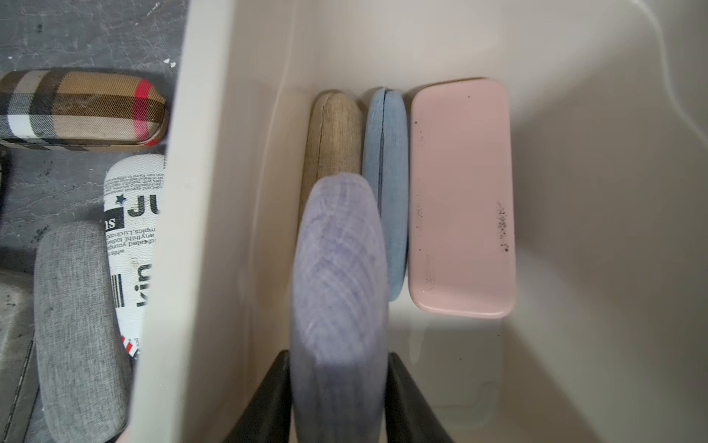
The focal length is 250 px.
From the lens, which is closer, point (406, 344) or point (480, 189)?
point (480, 189)

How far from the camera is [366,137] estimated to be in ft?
0.596

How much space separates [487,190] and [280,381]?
163 mm

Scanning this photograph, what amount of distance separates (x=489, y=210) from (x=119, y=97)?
0.981ft

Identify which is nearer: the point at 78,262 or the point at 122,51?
the point at 78,262

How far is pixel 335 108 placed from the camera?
0.594ft

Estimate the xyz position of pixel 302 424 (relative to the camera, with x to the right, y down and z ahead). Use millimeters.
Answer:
(-11, 53, 70)

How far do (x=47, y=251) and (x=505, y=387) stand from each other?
0.387 m

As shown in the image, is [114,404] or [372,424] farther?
[114,404]

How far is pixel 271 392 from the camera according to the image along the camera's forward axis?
7.1 centimetres

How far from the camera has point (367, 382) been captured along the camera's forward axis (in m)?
0.065

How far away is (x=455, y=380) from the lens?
22.1cm

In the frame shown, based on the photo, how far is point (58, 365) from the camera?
18.1 cm

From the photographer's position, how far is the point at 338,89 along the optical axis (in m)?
0.199

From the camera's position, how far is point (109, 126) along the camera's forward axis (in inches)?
8.00

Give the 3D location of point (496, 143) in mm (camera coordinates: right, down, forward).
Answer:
(107, -51, 171)

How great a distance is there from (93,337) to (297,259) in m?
0.216

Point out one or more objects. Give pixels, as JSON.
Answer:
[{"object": "lilac case", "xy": [337, 268]}]
